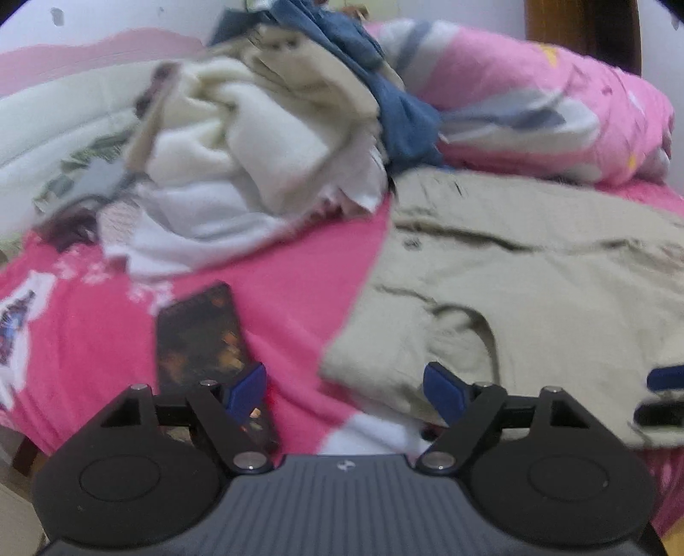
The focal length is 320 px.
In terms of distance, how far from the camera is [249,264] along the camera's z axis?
0.318 m

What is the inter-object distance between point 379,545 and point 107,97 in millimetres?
1323

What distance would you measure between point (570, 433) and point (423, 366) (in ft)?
0.410

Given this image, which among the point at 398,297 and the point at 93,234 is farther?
the point at 93,234

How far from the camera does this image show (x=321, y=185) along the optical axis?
351 millimetres

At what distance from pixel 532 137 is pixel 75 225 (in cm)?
82.3

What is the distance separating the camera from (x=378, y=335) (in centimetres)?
20.5

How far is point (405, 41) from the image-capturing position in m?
0.440

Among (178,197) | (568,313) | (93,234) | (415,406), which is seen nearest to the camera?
(415,406)

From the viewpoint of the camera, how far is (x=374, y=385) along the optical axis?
17.8cm

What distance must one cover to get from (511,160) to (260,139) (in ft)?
1.488

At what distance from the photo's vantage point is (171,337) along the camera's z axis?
235mm

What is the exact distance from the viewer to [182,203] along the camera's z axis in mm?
305

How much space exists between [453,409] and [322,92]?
344mm

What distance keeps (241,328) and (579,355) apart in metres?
0.253

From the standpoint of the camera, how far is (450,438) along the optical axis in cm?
7.3

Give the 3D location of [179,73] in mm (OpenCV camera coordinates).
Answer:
(-207, -276, 293)

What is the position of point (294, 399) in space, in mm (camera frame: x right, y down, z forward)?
(-31, 68, 192)

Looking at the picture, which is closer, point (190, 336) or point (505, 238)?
point (190, 336)

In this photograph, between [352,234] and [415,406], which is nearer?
[415,406]

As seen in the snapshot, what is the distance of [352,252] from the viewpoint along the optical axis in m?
0.325

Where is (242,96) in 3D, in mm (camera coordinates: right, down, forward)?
(-113, -220, 297)

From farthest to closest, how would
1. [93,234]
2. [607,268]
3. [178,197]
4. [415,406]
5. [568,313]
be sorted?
[93,234] > [178,197] > [607,268] > [568,313] > [415,406]
